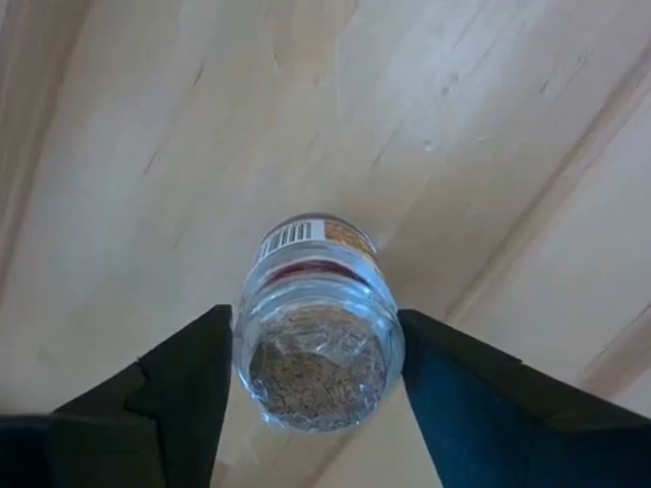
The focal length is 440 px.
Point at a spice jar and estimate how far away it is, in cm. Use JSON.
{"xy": [318, 348], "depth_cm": 8.9}
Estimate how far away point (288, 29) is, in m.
0.120
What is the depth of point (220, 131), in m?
0.132
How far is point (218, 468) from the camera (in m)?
0.180
